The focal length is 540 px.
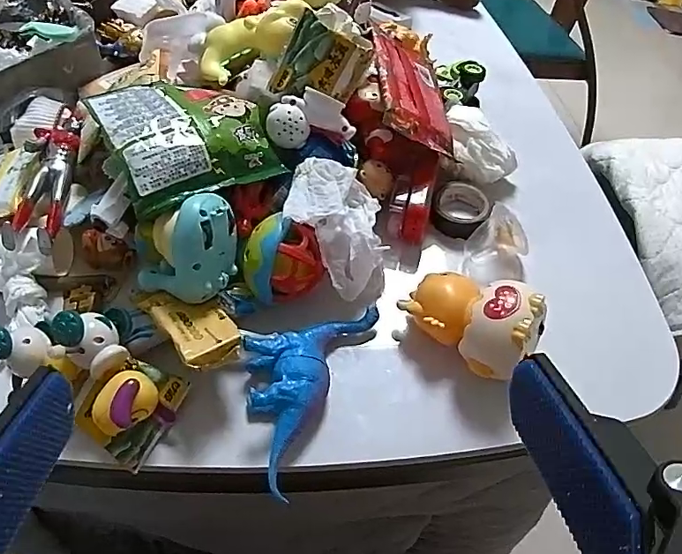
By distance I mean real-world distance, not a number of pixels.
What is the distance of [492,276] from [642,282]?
5.14 inches

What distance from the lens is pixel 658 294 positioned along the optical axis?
0.690m

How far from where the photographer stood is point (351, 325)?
1.189ft

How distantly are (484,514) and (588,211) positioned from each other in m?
0.336

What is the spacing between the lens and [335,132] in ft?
1.221

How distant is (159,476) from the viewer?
315 millimetres

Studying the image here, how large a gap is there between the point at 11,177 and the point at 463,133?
1.271 feet

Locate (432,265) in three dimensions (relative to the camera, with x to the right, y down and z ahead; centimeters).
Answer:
(6.9, -0.8, 40.3)

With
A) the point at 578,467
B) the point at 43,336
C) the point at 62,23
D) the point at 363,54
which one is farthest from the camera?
the point at 62,23

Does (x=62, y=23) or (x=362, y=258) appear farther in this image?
(x=62, y=23)

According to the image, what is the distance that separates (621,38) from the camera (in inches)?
83.42

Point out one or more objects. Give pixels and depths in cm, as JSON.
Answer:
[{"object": "wooden chair", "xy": [522, 28], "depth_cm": 123.2}, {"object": "green snack bag", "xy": [181, 134], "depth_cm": 32.3}, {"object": "blue dinosaur", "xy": [296, 363], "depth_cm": 32.4}]

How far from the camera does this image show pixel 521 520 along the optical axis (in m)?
0.592

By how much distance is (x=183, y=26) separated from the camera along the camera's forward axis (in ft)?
1.607

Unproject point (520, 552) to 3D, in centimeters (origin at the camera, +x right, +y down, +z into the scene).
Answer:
(33.9, 51.4, 87.6)

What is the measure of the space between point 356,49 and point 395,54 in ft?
0.239

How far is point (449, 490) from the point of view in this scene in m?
0.405

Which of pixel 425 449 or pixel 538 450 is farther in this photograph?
pixel 425 449
